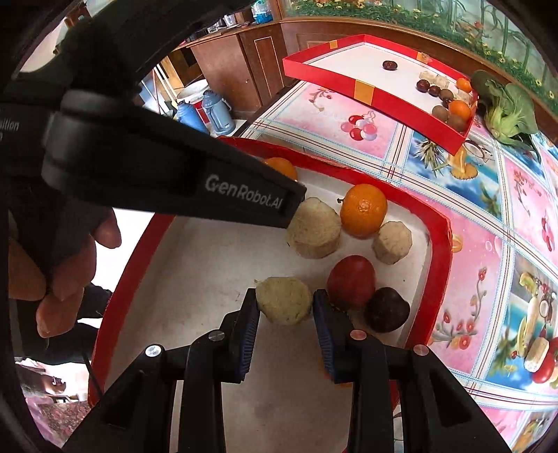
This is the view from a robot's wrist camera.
1. Determine whether the red tomato at (351, 280) is narrower than 4 centimeters. (yes/no)
Yes.
2. What's the distance from my viewpoint to the red tomato at (351, 280)? A rough figure will do.
Around 12 centimeters.
